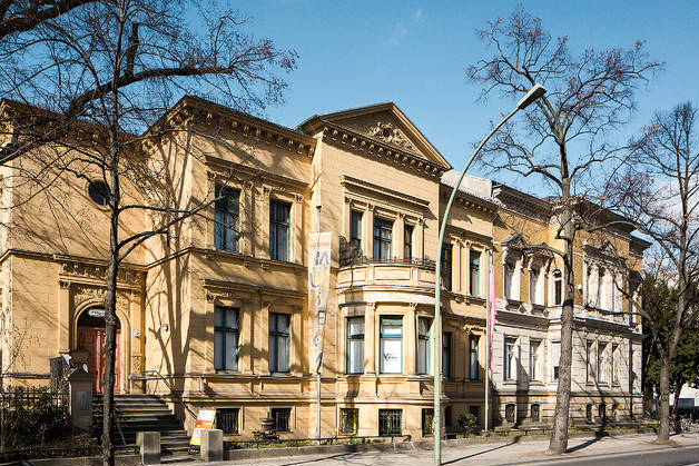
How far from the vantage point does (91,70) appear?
45.0ft

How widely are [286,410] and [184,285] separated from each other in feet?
20.0

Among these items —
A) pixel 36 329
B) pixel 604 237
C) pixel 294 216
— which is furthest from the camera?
pixel 604 237

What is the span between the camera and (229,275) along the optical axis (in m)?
24.6

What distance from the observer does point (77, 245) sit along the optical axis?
23947 millimetres

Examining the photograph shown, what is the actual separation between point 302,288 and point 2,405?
12.3 m

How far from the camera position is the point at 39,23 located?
14922mm

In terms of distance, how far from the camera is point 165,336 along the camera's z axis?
79.9 ft

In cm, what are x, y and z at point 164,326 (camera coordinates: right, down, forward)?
(-647, 326, 2448)

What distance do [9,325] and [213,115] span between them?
9.54 m

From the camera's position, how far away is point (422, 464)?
1956 cm

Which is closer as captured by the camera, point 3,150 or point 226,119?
point 3,150

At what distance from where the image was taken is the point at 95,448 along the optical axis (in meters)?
17.4

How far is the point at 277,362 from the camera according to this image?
2596 cm

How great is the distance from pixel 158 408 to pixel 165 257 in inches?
203

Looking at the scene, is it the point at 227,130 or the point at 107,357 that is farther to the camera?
the point at 227,130

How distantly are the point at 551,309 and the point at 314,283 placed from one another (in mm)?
19273

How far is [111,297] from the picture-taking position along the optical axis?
13.6m

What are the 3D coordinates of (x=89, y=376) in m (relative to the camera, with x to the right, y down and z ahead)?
(-7.25, 4.00, 19.43)

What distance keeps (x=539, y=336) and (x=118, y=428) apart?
2496 cm

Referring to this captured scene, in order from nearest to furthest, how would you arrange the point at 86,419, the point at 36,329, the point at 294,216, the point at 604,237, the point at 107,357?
the point at 107,357
the point at 86,419
the point at 36,329
the point at 294,216
the point at 604,237

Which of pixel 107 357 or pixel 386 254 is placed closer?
pixel 107 357

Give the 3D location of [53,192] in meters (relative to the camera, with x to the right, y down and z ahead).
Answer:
(-10.25, -1.39, 24.26)
